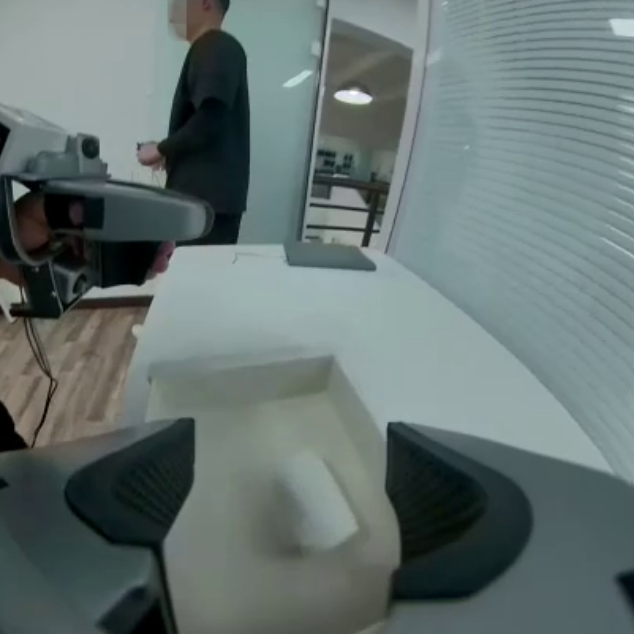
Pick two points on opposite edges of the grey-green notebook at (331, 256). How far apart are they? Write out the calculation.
Physical size ≈ 22.0 cm
Endpoints: (284, 252), (371, 260)
Size in pixels = √((371 - 284)² + (260 - 252)²) = 87 px
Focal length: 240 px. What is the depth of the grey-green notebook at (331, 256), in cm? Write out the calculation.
Distance = focal length · physical size / size in pixels = 240 · 22.0 / 87 = 60.7 cm
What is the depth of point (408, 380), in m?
0.27
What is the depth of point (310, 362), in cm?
21.1
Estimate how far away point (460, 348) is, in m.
0.33
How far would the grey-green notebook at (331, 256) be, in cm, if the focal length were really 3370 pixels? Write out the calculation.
Distance = focal length · physical size / size in pixels = 3370 · 22.0 / 87 = 852.2 cm
